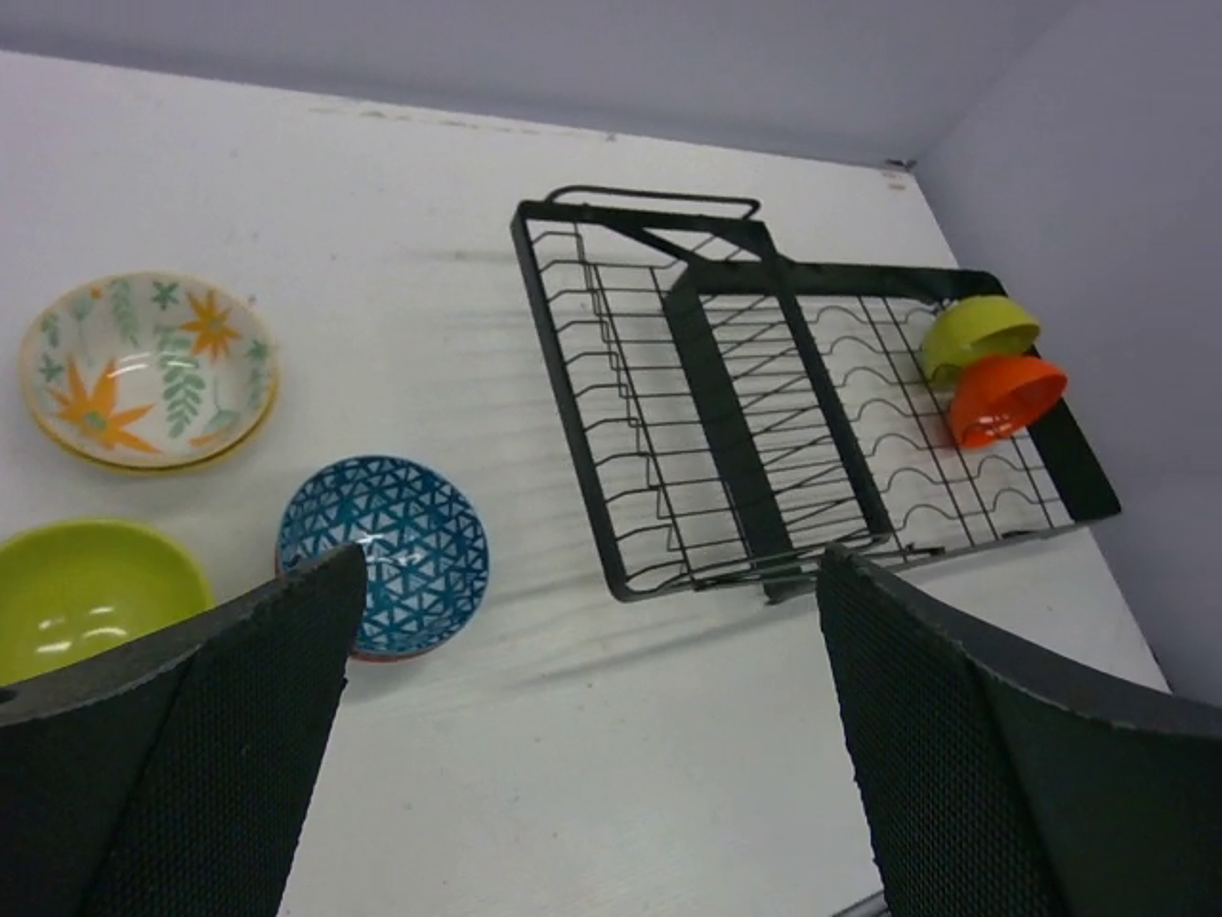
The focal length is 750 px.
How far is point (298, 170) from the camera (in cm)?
57.1
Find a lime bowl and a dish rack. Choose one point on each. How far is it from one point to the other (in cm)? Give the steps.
Lime bowl: pixel (978, 335), depth ≈ 68.9 cm
Dish rack: pixel (711, 383), depth ≈ 59.6 cm
Difference in the image plane ≈ 26.7 cm
Depth difference = 68.9 - 59.6 = 9.3 cm
Total distance = √(difference in the image plane² + depth difference²) = √(26.7² + 9.3²) = 28.3 cm
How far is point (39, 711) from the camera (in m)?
0.069
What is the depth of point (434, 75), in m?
0.652
